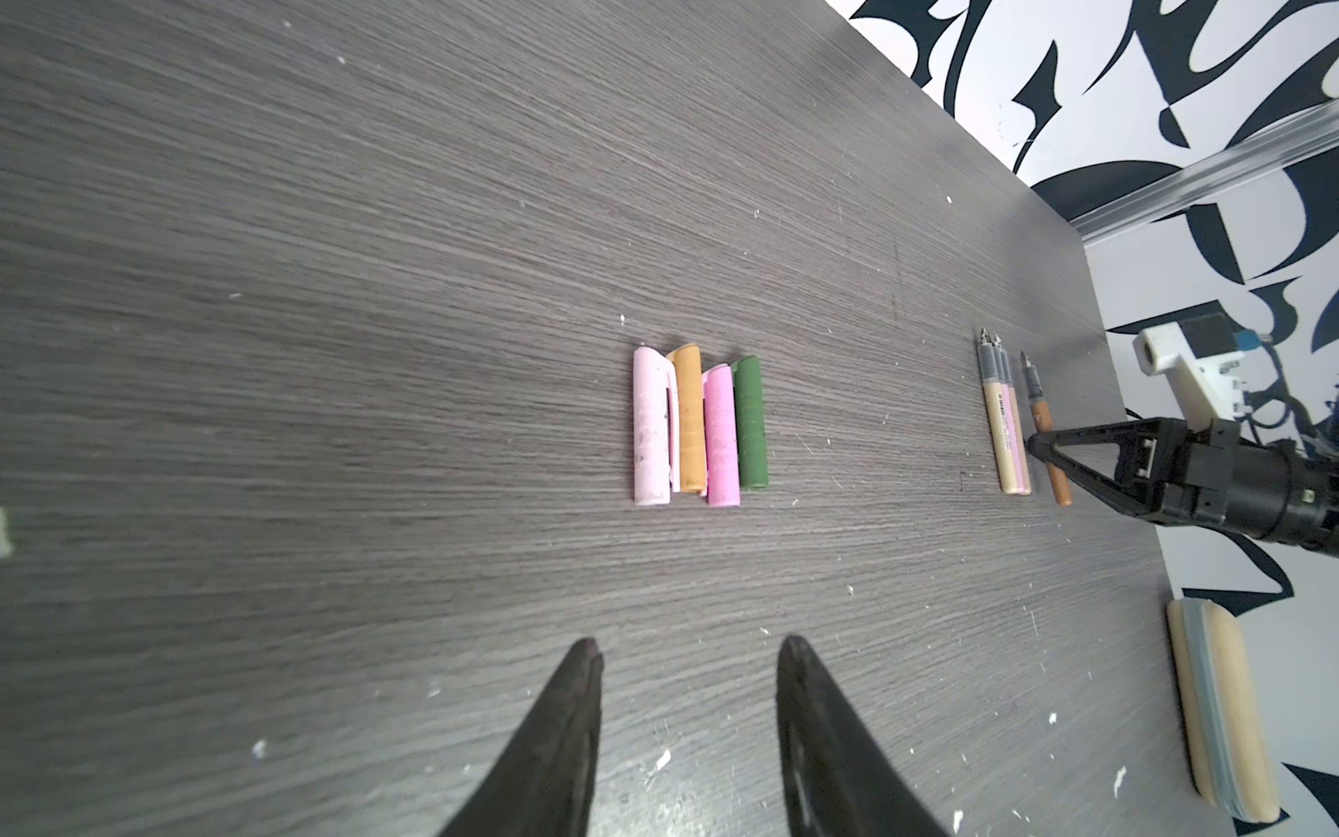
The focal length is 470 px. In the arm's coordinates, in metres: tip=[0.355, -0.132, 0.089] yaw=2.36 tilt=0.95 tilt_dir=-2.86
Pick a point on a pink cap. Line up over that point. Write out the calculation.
Pink cap: pixel (718, 385)
Going straight down, the gripper lands at: (551, 632)
Error right in the image: about 0.062 m
Error up in the image: about 0.090 m
Image right, in the arm's axes = (cos(yaw), sin(yaw)) = (cos(2.36), sin(2.36)) = (-0.710, 0.704)
Image up, in the arm's axes = (-sin(yaw), cos(yaw)) = (-0.704, -0.710)
Move = error right * image right + error up * image up = 0.062 * (-0.710, 0.704) + 0.090 * (-0.704, -0.710) = (-0.107, -0.020) m
Goal = tip + move = (0.355, -0.132) + (-0.107, -0.020) = (0.248, -0.152) m
Length of the move = sqrt((-0.107)^2 + (-0.020)^2) = 0.109 m
Lined up before moving (within 0.02 m)? 0.109 >= 0.02, so no
